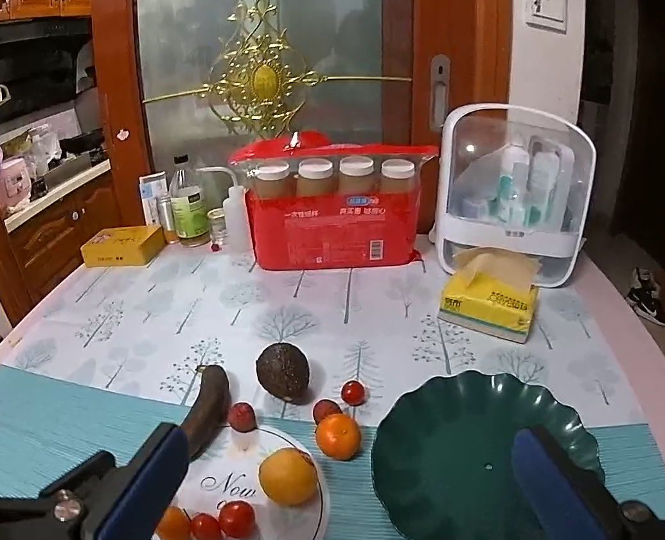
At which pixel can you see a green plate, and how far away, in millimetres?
[484, 468], 331 millimeters
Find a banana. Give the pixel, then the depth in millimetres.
[206, 413], 382 millimeters
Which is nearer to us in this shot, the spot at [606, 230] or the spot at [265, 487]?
The spot at [265, 487].
